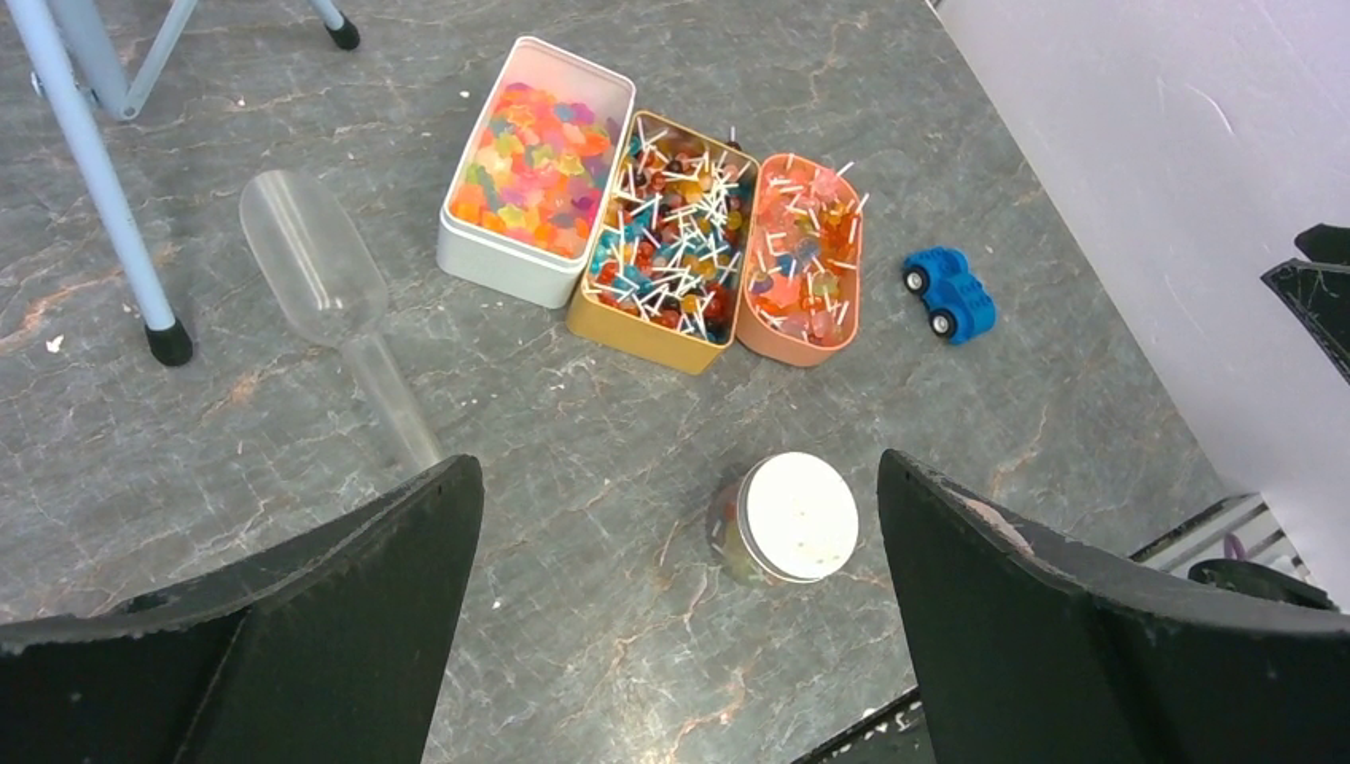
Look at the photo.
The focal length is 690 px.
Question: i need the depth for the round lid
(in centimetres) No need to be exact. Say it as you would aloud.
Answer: forty-four centimetres

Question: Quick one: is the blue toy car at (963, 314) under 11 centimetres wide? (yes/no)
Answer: yes

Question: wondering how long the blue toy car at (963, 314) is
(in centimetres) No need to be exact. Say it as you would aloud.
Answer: nine centimetres

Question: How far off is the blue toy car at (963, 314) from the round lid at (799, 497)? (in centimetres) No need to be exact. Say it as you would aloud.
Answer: twenty-nine centimetres

